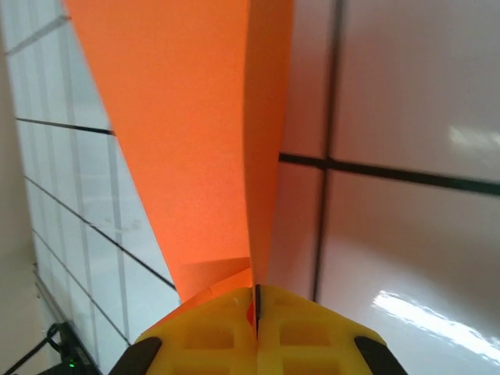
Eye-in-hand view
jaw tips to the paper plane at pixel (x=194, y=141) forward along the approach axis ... 22 millimetres
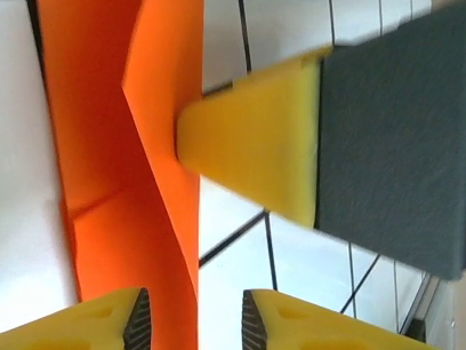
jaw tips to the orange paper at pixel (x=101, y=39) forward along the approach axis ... 60 millimetres
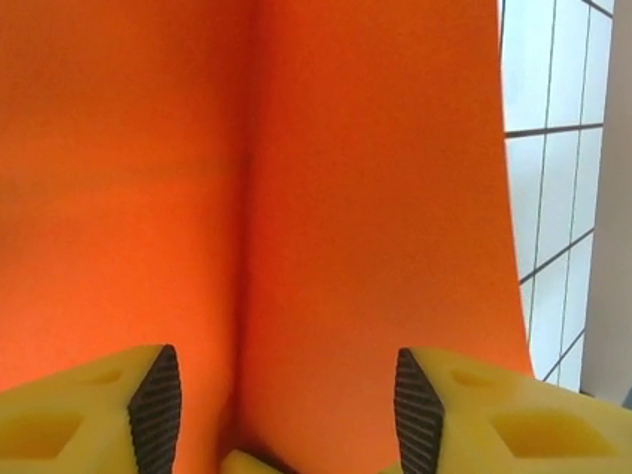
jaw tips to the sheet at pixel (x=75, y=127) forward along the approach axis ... 47 millimetres
